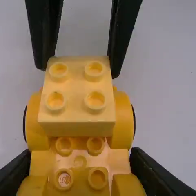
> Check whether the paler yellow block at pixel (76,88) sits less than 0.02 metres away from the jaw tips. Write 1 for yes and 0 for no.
0
